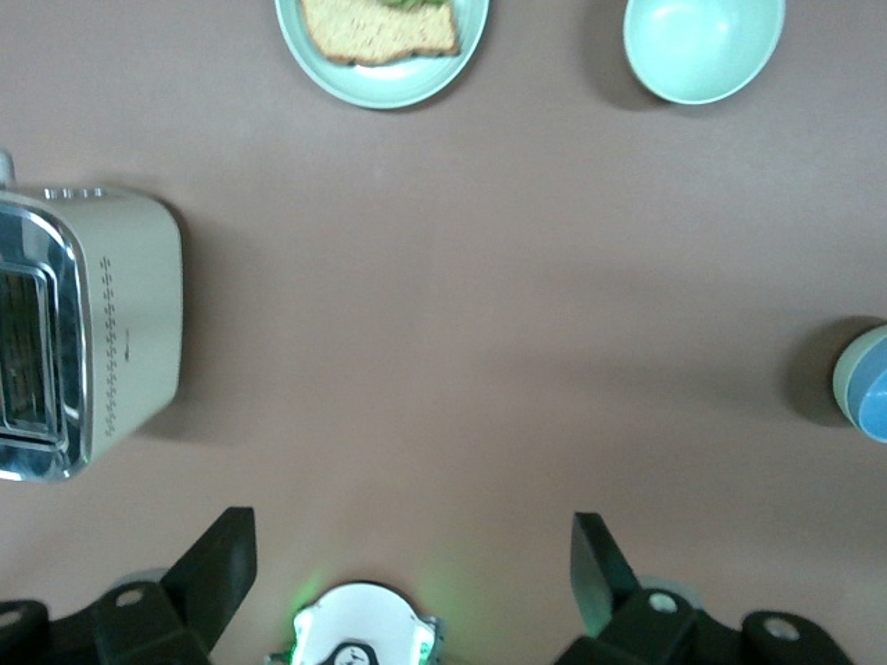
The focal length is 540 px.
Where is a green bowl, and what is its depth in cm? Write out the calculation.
Pixel: (695, 51)
Edge pixels: (627, 51), (772, 51)
Apparent size = 772 - 627 = 145 px
Actual size ≈ 12.5 cm
Distance from the camera = focal length × actual size / apparent size = 540 × 12.5 / 145 = 46.6 cm
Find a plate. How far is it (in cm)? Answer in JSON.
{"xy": [398, 83], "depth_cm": 52.8}
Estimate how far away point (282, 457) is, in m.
0.662
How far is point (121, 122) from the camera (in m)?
0.554
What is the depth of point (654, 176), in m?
0.554
